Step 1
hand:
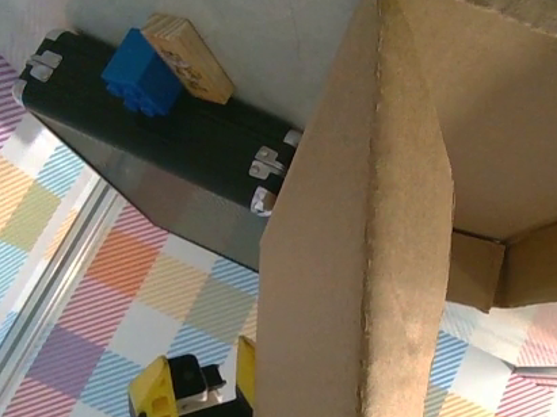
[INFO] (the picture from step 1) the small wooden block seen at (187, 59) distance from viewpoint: 31.1 cm
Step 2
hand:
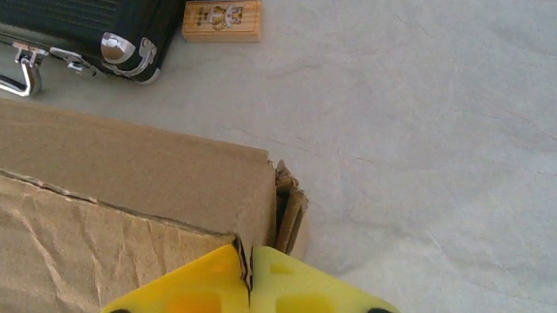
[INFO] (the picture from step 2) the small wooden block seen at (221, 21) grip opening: 3.1 cm
